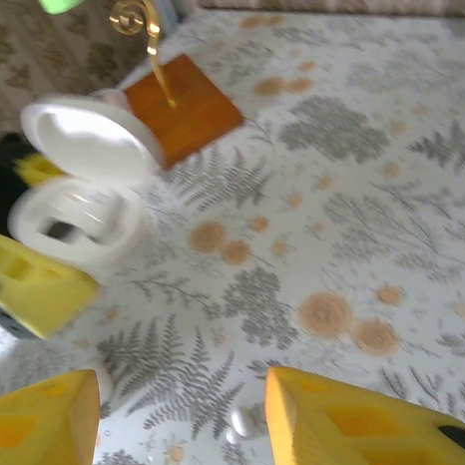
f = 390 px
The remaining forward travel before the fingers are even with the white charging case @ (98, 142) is 95 millimeters.
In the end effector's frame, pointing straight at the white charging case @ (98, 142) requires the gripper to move up.
